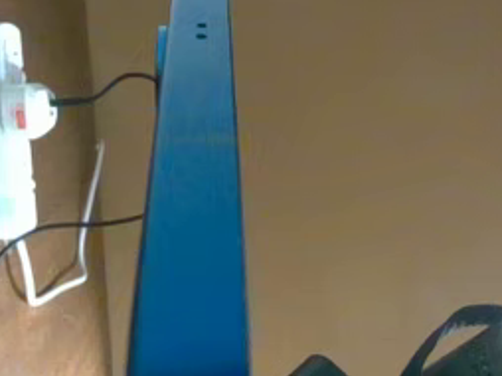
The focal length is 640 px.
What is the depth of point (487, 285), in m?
0.982
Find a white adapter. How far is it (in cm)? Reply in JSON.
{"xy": [18, 111], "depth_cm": 58.3}
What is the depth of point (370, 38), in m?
0.921
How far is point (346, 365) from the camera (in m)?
1.039
